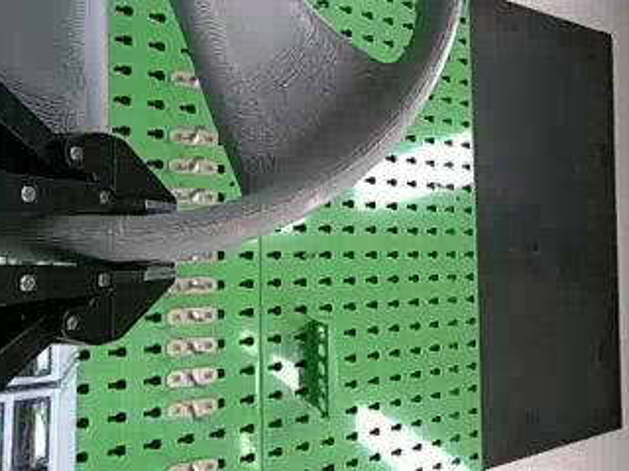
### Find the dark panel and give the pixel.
x=547, y=244

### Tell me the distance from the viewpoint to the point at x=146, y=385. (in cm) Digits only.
67.3

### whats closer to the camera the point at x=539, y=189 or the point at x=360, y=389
point at x=360, y=389

